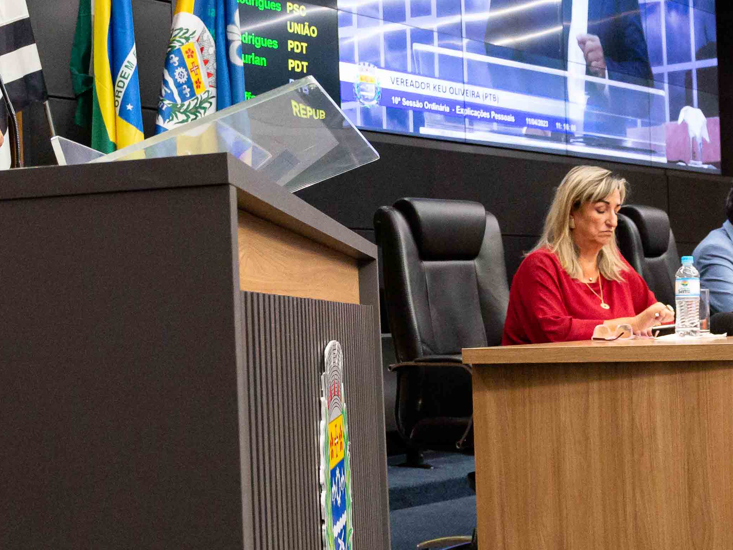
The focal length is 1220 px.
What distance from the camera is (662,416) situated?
2293mm

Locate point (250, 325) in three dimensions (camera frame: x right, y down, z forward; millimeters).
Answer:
(-100, 43, 1047)

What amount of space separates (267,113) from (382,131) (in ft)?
13.0

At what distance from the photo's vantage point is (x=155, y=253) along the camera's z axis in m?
0.94

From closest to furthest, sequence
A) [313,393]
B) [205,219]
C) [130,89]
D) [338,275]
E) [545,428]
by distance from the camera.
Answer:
[205,219]
[313,393]
[338,275]
[545,428]
[130,89]

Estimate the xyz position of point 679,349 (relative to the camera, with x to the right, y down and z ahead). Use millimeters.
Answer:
(578, 138, 2254)

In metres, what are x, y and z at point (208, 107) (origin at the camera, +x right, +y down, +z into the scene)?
(-0.51, -0.53, 3.96)

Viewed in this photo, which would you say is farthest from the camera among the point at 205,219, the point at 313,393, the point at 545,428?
the point at 545,428

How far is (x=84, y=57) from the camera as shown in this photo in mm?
3943

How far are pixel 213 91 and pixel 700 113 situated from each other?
4.33 meters

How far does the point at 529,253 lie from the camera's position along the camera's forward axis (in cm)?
287

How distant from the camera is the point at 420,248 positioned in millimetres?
3620

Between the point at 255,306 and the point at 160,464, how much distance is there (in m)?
0.19

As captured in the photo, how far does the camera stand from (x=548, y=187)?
614cm

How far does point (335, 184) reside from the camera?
195 inches

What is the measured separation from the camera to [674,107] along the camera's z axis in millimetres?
7266

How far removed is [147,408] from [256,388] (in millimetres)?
128

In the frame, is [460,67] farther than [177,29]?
Yes

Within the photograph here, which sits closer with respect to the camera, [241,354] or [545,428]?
[241,354]

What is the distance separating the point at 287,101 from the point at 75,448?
54 centimetres

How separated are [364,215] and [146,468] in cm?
420

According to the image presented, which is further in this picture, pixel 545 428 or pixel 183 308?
pixel 545 428

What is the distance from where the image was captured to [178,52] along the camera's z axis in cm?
391
